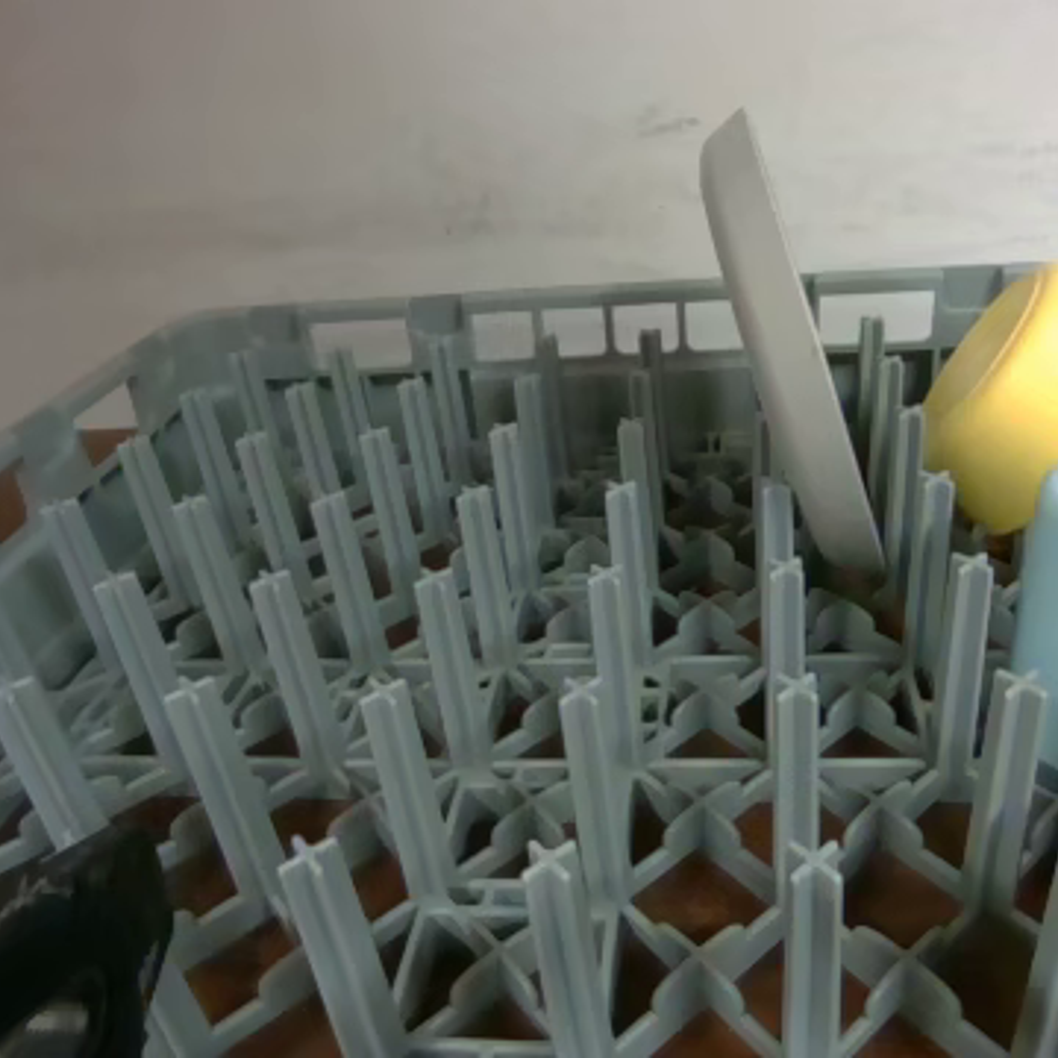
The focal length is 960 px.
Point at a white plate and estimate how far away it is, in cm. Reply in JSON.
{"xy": [815, 454], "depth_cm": 30.8}
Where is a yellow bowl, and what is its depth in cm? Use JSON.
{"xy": [1041, 383], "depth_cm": 35.2}
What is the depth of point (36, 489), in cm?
40.6
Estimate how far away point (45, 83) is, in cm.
56.3
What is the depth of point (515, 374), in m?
0.530
